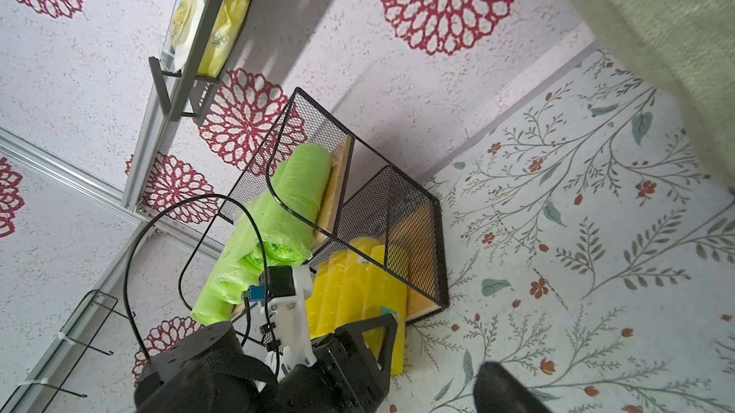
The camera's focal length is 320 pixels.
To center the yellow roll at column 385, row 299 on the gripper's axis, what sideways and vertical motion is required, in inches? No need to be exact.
right by 2 inches, then down by 7 inches
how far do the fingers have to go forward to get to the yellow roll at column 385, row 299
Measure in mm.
roughly 237 millimetres
